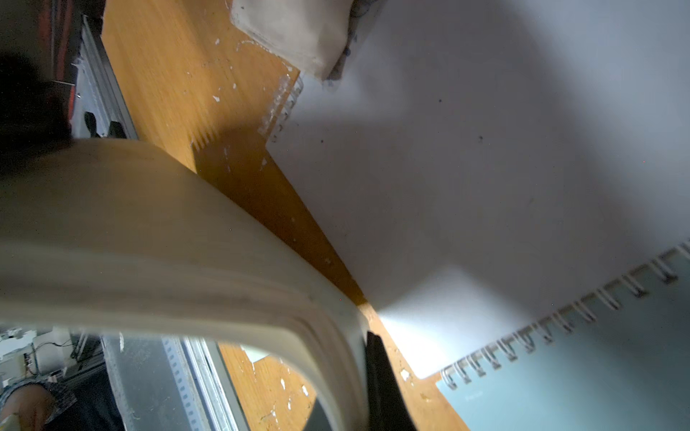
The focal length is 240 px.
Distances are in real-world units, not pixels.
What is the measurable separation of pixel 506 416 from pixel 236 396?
0.878ft

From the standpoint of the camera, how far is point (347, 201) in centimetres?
15.0

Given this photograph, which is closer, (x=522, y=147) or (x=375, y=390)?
(x=375, y=390)

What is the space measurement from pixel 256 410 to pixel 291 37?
1.016ft

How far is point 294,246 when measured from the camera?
0.603 ft

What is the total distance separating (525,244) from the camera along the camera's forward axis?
0.103m

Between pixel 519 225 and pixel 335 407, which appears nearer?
pixel 335 407

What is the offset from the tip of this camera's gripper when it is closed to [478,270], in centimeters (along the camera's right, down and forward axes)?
(6.1, -2.5, 1.9)

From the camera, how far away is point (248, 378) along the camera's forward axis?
24.6 centimetres

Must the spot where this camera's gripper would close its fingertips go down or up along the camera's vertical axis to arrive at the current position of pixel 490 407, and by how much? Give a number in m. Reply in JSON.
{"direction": "down", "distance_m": 0.038}

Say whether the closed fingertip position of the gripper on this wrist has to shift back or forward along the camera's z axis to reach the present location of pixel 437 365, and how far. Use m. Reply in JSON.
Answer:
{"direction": "forward", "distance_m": 0.037}

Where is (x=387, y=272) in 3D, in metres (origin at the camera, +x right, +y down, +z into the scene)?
(0.024, 0.032, 0.141)

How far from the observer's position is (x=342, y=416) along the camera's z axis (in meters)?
0.061

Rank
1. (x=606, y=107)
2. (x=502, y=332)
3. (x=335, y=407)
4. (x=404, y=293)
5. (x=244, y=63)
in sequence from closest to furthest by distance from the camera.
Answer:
1. (x=335, y=407)
2. (x=606, y=107)
3. (x=502, y=332)
4. (x=404, y=293)
5. (x=244, y=63)

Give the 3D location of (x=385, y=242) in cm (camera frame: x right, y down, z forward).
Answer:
(2.2, 1.5, 13.9)

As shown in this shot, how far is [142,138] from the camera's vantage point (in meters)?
0.346

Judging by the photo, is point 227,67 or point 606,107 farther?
point 227,67

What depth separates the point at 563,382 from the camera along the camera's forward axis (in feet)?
0.332

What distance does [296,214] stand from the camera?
0.178 meters

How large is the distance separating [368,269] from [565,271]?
0.300 ft

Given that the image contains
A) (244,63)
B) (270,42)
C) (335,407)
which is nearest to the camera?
(335,407)

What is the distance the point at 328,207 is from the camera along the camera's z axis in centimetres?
16.0

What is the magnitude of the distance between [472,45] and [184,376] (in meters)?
0.457

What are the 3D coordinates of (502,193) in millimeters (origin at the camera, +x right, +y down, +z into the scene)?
(67, -8, 105)

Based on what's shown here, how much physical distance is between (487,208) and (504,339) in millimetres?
58

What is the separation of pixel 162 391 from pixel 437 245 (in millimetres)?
510

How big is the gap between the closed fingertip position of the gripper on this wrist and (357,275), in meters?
0.061
